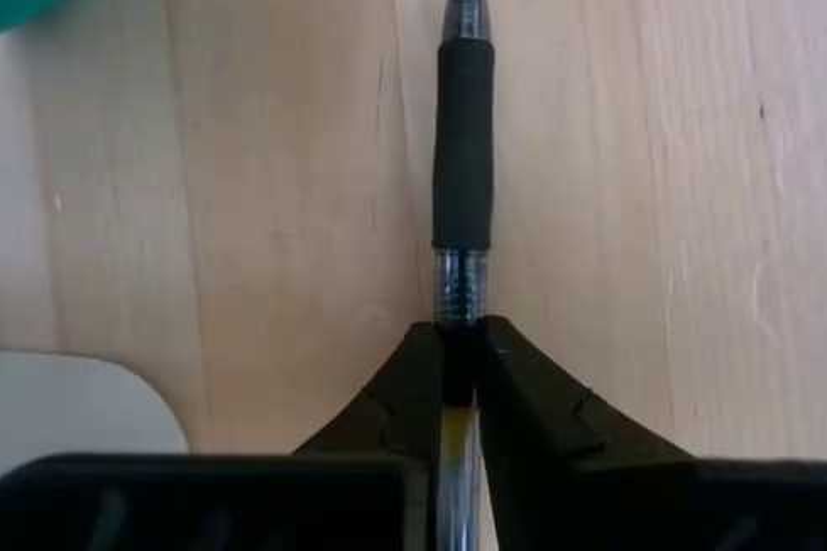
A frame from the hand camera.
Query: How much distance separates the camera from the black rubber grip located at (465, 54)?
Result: 8.4 cm
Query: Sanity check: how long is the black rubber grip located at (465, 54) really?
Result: 3.3 cm
